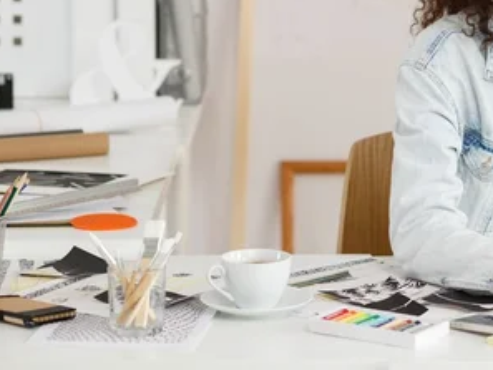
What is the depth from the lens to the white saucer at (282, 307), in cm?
251.3
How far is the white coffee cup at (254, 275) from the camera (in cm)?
249.4
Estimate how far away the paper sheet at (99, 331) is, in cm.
243.7
